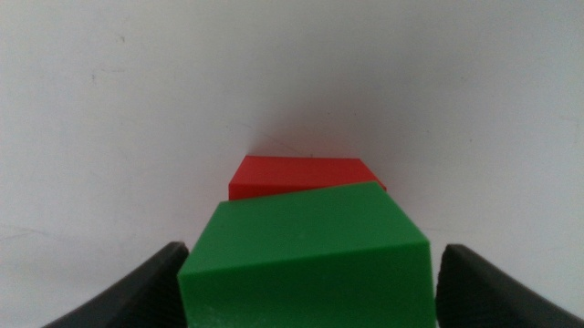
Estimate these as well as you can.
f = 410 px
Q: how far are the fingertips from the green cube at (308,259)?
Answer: Around 1.5 in, I'd say.
